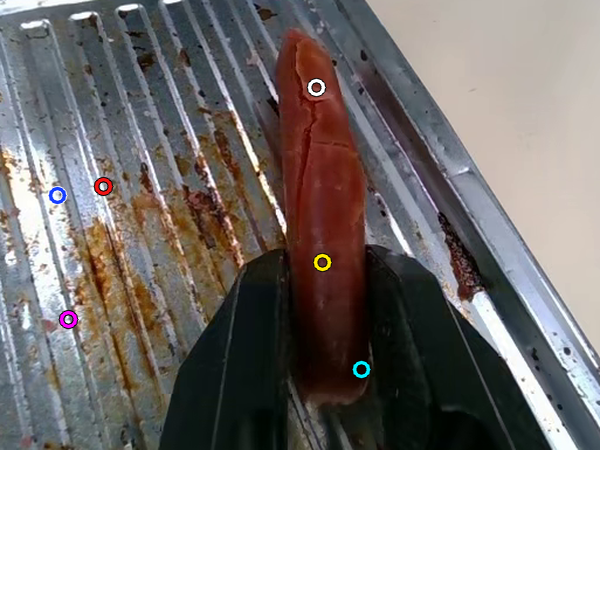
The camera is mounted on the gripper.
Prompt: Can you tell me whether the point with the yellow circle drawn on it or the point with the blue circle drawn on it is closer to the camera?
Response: point with the yellow circle drawn on it

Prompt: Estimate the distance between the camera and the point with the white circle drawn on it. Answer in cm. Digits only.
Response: 10.8

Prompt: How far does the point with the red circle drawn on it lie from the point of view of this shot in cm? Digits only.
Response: 11.7

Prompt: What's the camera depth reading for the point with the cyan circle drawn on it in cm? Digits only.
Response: 8.8

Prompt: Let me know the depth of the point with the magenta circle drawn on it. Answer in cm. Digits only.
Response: 10.4

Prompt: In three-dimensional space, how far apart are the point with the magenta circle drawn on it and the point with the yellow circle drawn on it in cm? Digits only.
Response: 6.0

